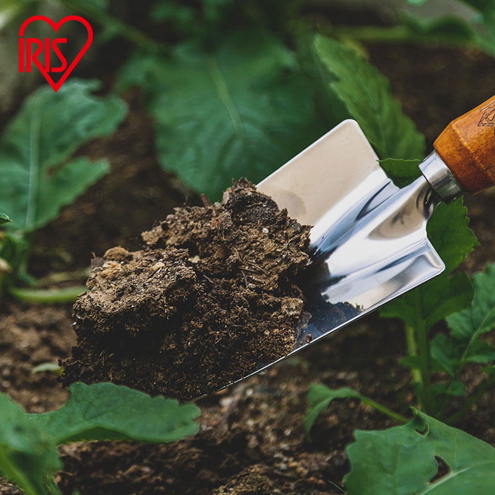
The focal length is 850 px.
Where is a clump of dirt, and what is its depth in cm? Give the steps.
Location: (193, 300)
Edges: (64, 378), (309, 231)
Size in pixels = √((309 − 64)² + (378 − 231)²) = 286 px
Real size ≈ 11.3 cm
Distance from the camera = focal length × real size / size in pixels = 850 × 11.3 / 286 = 33.6 cm
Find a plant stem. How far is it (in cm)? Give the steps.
Location: (423, 356)
Edges: (417, 291), (429, 413)
Size in pixels = √((429 − 417)² + (413 − 291)²) = 123 px
Real size ≈ 5.4 cm
Distance from the camera = focal length × real size / size in pixels = 850 × 5.4 / 123 = 37.3 cm
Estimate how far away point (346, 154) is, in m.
0.370
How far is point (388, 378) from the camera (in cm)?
41.1
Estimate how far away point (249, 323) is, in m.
0.338
